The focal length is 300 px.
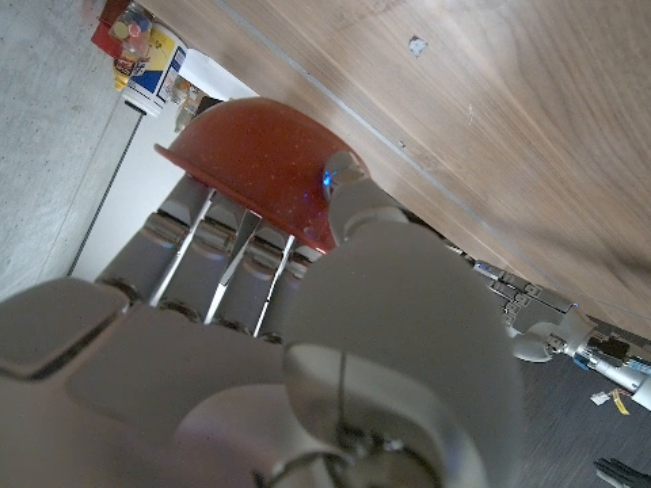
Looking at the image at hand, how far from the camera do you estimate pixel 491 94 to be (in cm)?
32.2

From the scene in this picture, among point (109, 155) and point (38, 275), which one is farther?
point (109, 155)

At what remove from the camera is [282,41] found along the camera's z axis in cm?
42.2

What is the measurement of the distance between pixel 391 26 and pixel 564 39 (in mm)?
136

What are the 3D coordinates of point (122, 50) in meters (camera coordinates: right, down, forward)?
(-0.564, -0.496, 0.774)

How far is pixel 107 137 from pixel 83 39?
2.590 ft

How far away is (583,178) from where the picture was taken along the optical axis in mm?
378

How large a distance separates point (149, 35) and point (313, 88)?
0.61 meters

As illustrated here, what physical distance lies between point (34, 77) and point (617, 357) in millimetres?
1275

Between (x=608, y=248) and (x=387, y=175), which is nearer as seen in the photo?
(x=608, y=248)

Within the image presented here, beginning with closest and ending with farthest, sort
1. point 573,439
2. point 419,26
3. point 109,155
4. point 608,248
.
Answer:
point 419,26
point 608,248
point 109,155
point 573,439

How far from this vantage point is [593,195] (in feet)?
1.31

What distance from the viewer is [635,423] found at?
68.87 inches

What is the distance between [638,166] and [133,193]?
8.066 feet

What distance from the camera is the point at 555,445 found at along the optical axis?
1.86 metres

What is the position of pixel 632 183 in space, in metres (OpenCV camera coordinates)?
(0.300, -0.055, 0.347)

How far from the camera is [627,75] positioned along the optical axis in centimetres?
24.2

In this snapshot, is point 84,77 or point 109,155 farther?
point 109,155

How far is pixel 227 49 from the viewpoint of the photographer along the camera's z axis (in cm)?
54.4

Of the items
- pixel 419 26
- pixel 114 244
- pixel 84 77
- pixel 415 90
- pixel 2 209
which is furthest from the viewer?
pixel 114 244

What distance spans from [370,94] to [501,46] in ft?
0.63

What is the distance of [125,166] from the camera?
2.00 metres

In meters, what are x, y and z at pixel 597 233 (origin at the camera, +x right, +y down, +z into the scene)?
(0.378, -0.012, 0.484)
